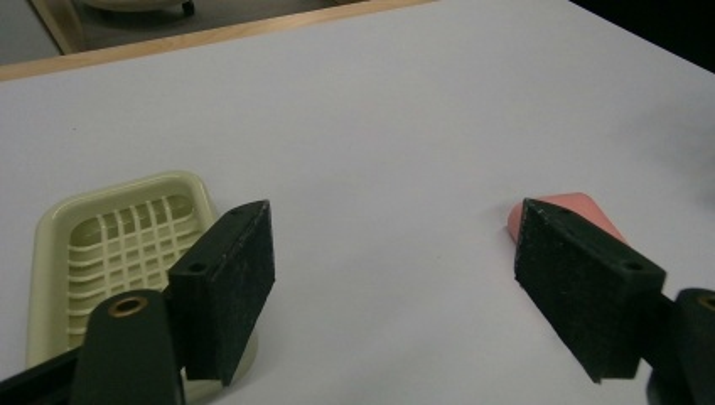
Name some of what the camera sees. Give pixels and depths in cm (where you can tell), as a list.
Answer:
- soap (580, 206)
- dish (118, 253): 19.9 cm

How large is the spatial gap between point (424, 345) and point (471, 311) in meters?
0.04

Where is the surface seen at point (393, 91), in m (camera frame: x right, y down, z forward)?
(0.033, -0.102, 0.338)

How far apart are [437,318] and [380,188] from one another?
0.326 ft

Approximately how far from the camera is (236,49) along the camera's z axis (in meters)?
0.37

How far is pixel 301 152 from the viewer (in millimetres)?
281

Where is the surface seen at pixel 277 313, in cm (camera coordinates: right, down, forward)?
(-4.4, 6.1, 20.1)

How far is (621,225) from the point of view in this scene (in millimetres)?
255

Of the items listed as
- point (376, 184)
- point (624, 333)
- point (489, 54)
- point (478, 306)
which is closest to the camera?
point (624, 333)

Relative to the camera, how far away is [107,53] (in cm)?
37.5

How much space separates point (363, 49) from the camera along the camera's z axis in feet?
1.25

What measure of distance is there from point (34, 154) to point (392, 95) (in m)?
0.28

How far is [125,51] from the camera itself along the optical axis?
38.0 centimetres

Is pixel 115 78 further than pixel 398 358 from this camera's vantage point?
Yes

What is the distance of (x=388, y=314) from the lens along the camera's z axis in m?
0.20

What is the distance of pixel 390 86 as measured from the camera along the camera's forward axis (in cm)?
34.3

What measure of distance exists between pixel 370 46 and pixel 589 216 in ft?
0.90

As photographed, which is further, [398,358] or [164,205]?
[164,205]
